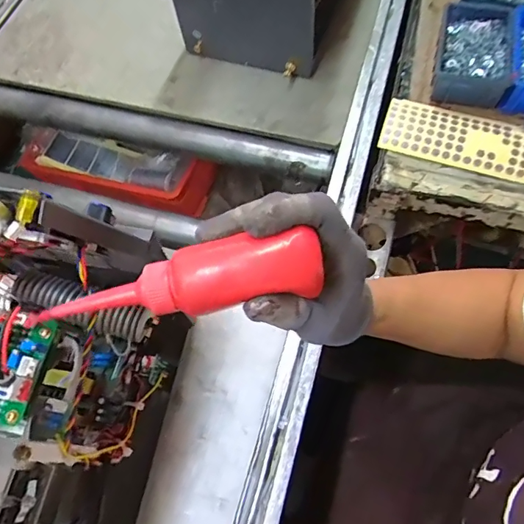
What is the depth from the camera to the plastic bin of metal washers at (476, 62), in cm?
62.4
